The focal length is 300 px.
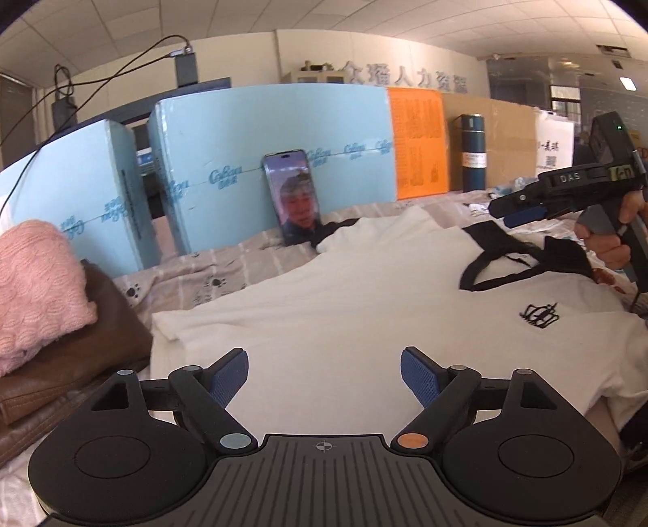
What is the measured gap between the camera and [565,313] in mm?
217

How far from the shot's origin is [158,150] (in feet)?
1.301

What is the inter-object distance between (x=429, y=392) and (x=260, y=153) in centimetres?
44.7

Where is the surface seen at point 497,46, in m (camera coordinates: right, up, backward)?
(3.106, 4.218, -3.565)

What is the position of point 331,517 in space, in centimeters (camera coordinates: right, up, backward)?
(0.1, -3.9, -3.9)

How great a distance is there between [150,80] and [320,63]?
2.421 metres

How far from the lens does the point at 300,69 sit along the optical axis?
11.524 feet

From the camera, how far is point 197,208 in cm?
42.1

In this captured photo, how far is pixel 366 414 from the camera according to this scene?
0.183 meters

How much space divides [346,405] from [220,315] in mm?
169

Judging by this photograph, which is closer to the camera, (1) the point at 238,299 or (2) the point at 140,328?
(2) the point at 140,328

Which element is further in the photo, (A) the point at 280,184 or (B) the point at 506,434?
(A) the point at 280,184

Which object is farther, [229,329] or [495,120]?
[495,120]

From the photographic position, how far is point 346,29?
3.475m

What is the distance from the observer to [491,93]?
5006 millimetres

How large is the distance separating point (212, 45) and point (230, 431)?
4.621m

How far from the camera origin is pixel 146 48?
2.542 m
